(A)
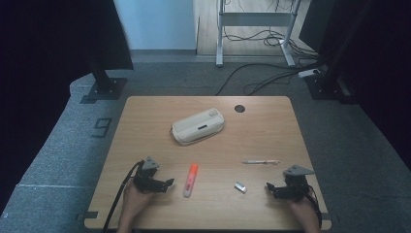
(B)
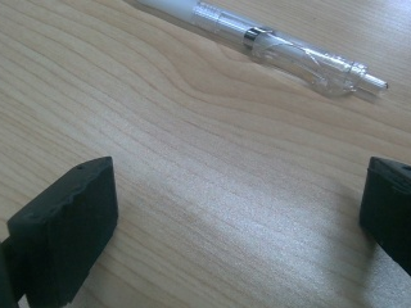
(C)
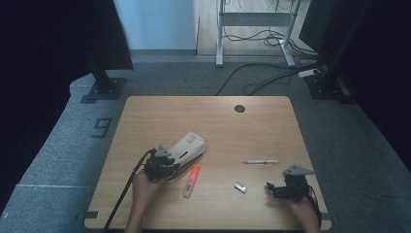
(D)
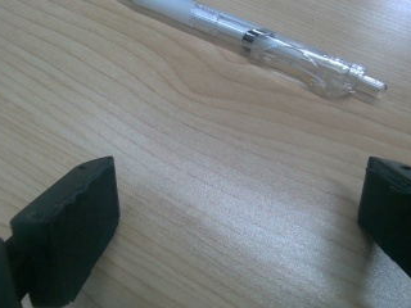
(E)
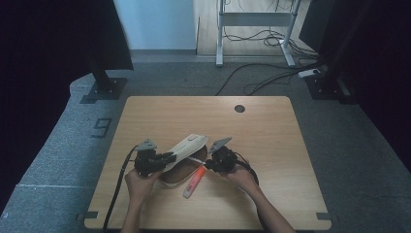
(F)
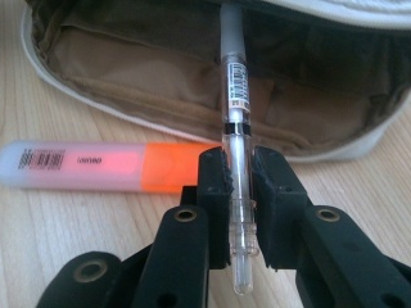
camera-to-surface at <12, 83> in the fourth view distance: 0.132 metres
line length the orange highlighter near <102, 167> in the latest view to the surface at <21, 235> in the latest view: 0.055 metres
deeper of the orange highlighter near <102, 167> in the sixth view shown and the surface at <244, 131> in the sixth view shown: The orange highlighter near <102, 167> in the sixth view shown
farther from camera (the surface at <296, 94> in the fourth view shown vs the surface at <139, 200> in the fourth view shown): The surface at <296, 94> in the fourth view shown
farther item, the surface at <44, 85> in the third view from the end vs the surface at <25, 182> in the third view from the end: The surface at <44, 85> in the third view from the end
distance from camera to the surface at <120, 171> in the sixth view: 0.134 metres
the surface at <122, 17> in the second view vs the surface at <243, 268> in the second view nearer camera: The surface at <243, 268> in the second view
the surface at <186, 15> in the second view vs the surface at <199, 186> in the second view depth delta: 0.037 metres
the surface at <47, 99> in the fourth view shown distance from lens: 0.127 metres
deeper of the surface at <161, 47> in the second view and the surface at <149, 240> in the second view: The surface at <161, 47> in the second view
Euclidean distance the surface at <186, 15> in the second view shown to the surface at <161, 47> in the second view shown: 0.022 metres
